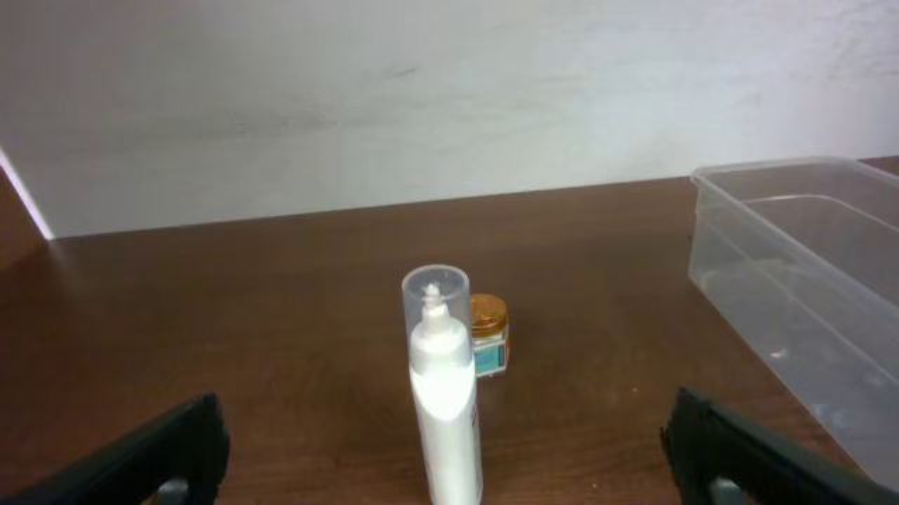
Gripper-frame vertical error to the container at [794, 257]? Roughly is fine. Move the gripper 5 centimeters down.
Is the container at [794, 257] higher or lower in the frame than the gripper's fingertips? In the frame, the container at [794, 257] appears higher than the gripper's fingertips.
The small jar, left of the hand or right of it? Right for the small jar.
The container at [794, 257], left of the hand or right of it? Right for the container at [794, 257].
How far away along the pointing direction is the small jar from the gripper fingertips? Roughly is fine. 20 centimeters along the approach axis.
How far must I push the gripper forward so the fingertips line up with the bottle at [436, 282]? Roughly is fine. Around 10 centimeters to go.
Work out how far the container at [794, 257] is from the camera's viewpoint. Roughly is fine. 27 centimeters or so.
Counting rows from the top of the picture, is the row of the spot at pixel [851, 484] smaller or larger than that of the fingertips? The row number is larger for the spot at pixel [851, 484].
